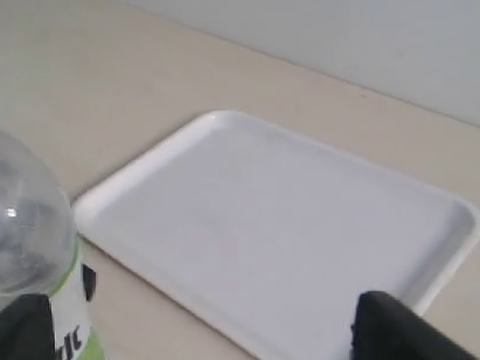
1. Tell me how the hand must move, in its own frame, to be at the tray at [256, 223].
45 mm right / 115 mm down / 296 mm forward
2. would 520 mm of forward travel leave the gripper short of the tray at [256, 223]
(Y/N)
N
